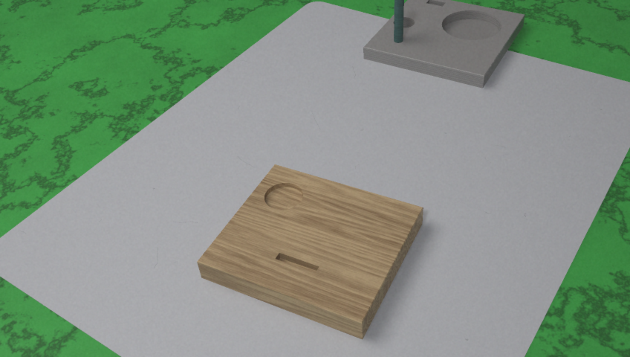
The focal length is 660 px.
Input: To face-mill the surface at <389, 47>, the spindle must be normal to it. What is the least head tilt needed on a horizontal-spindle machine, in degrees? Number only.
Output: 90
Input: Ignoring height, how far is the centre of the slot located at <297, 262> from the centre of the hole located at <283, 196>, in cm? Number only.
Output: 6.2
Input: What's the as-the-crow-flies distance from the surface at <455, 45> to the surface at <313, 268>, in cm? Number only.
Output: 28.2
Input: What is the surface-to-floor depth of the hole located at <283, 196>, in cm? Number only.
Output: 0.4
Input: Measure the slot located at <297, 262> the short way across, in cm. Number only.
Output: 0.6
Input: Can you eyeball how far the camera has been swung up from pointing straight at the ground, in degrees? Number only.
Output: 48
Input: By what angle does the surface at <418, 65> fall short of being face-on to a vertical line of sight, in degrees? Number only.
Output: 90
